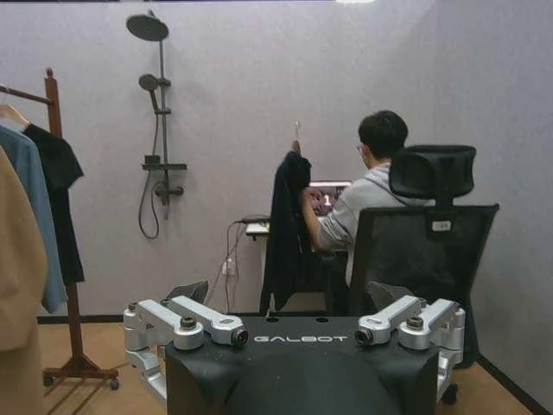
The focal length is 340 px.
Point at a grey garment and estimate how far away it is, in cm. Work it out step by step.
Location: (22, 151)
Endpoints: (14, 131), (60, 305)
Span in the image = sqrt((60 - 14)**2 + (305 - 131)**2) = 180 px
True span ~ 60.8 cm
Depth = focal length * true span / span in the image = 340 * 60.8 / 180 = 114.8 cm
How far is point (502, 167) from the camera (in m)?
1.626
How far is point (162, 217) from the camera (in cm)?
236.4
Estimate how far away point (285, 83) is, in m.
2.270
